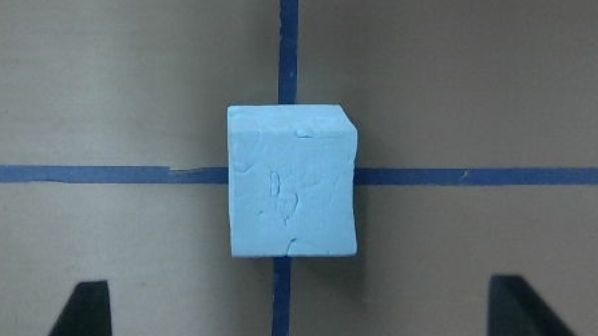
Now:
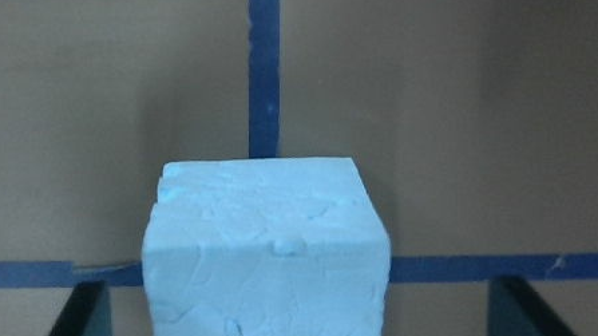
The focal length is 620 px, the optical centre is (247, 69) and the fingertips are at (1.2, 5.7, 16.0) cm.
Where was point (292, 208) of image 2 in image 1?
[305, 121]
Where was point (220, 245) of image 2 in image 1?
[269, 131]
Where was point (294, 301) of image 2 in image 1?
[307, 162]
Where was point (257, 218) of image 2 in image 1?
[287, 124]
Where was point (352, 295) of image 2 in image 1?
[337, 159]
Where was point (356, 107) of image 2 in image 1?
[342, 75]
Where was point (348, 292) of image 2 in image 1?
[335, 157]
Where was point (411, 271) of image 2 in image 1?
[375, 177]
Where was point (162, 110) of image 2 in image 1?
[228, 74]
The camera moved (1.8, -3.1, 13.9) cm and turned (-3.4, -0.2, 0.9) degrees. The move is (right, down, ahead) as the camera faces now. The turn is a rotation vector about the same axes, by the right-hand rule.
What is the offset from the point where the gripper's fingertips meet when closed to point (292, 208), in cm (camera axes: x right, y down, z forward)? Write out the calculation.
Same point in image 1: (305, 121)
Lens distortion: small
Corrected for the turn = (305, 121) rotated by (3.4, 0.2, -0.9) degrees = (308, 83)
Parallax in y = 83 − 208 = -125 px
Pixels from centre = 83 − 69 = 14 px
Depth = (focal length × move down − pixels from centre × move ahead) / parallax = (620 × (-3.1) − 14 × 13.9) / (-125) = (-1922 − 194.6) / (-125) = -2116.6 / (-125) = 16.9 cm
Right of the camera = (x − centre x) × depth / focal length = (292 − 247) × 16.9 / 620 = 1.2 cm
Down from the camera = (y − centre y) × depth / focal length = (208 − 69) × 16.9 / 620 = 3.8 cm
Offset = (right, down, depth) − fingertips = (1.2, 3.8, 16.9) − (1.2, 5.7, 16.0) = (0.0, -1.9, 0.9) cm
Between the fingers? no
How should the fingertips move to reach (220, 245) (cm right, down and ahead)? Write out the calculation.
Same point in image 1: (269, 131)
Lens distortion: small
Corrected for the turn = (269, 131) rotated by (3.4, 0.2, -0.9) degrees = (272, 94)
Parallax in y = 94 − 245 = -151 px
Pixels from centre = 94 − 69 = 25 px
Depth = (focal length × move down − pixels from centre × move ahead) / parallax = (620 × (-3.1) − 25 × 13.9) / (-151) = (-1922 − 347.5) / (-151) = -2269.5 / (-151) = 15.0 cm
Right of the camera = (x − centre x) × depth / focal length = (220 − 247) × 15.0 / 620 = -0.7 cm
Down from the camera = (y − centre y) × depth / focal length = (245 − 69) × 15.0 / 620 = 4.3 cm
Offset = (right, down, depth) − fingertips = (-0.7, 4.3, 15.0) − (1.2, 5.7, 16.0) = (-1.9, -1.4, -1.0) cm
Between the fingers? maybe
